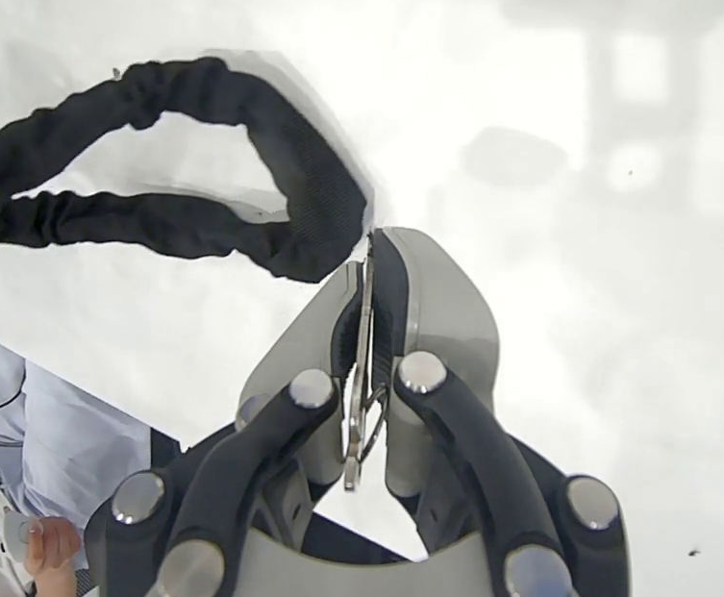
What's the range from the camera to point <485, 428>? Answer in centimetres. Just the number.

7.7

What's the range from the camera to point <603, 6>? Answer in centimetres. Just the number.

12.7

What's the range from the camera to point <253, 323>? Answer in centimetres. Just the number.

28.0

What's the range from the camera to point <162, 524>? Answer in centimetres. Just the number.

6.9

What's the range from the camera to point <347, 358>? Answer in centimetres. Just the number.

10.5

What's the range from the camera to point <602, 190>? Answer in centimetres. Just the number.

15.3

